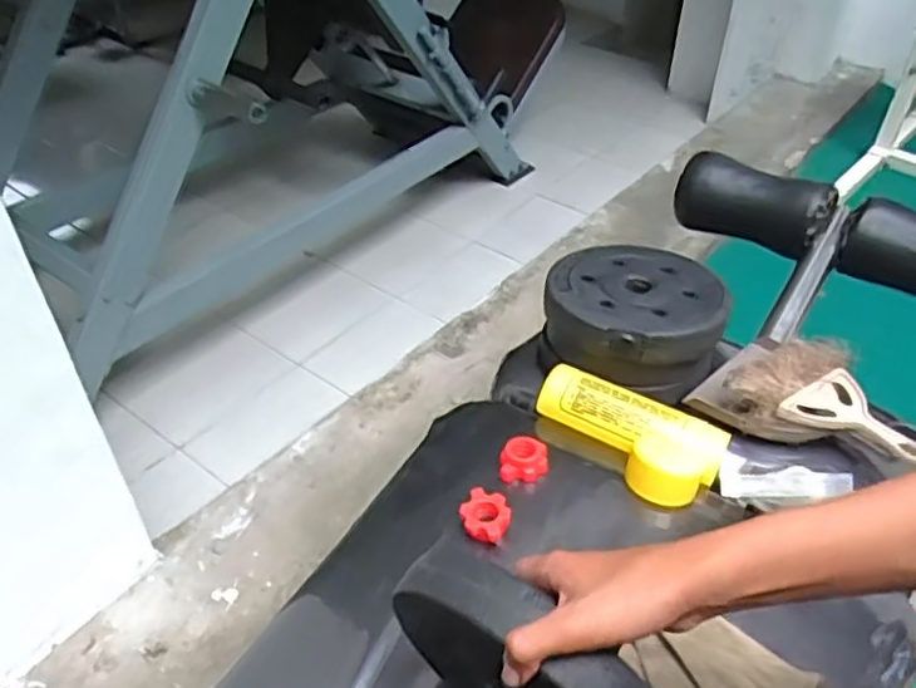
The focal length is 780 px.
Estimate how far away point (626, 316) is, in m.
0.811
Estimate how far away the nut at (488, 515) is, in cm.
65.9
